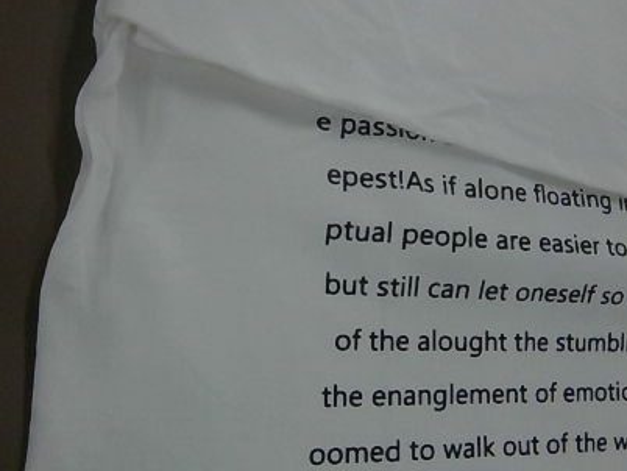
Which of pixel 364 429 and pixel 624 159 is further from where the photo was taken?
pixel 624 159

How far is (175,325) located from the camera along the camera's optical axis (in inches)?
10.46

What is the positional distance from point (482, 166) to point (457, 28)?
0.201 ft

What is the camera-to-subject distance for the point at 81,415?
252 mm

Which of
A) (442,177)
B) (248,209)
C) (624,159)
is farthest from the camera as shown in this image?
(624,159)

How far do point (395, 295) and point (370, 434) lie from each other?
0.186 ft

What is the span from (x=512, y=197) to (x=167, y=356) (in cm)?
16.3

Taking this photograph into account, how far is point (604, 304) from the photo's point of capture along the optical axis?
1.084 ft

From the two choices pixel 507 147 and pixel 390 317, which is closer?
pixel 390 317

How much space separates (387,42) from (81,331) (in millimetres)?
170

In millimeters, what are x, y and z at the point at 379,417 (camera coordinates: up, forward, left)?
(-73, 292, -27)

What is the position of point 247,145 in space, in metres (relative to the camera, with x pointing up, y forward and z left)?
(0.035, 0.282, 0.026)

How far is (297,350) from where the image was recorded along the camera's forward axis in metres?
0.28

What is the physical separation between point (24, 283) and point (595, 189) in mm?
249

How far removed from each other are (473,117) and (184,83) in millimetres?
126

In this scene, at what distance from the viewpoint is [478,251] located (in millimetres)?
311

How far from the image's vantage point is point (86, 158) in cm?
25.9

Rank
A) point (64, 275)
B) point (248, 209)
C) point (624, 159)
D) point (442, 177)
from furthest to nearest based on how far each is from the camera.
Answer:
point (624, 159) > point (442, 177) > point (248, 209) > point (64, 275)

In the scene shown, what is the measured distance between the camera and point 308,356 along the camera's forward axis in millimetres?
284

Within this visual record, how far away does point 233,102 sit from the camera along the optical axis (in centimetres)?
28.1

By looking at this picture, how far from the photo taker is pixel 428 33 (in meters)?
0.32

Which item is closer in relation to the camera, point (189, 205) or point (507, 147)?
point (189, 205)

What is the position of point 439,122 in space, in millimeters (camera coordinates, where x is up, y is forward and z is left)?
(48, 311, -53)
